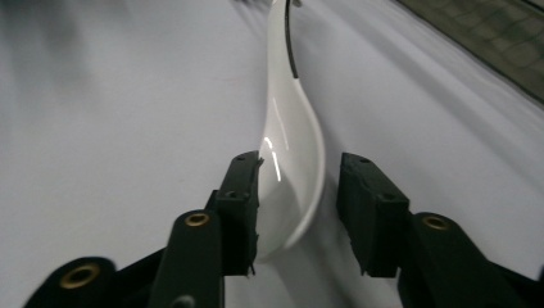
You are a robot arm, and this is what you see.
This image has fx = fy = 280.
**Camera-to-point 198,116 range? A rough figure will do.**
Roughly 139 mm.

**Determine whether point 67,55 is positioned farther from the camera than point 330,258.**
yep

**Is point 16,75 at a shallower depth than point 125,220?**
nope

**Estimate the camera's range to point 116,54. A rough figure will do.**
I'd estimate 168 mm.

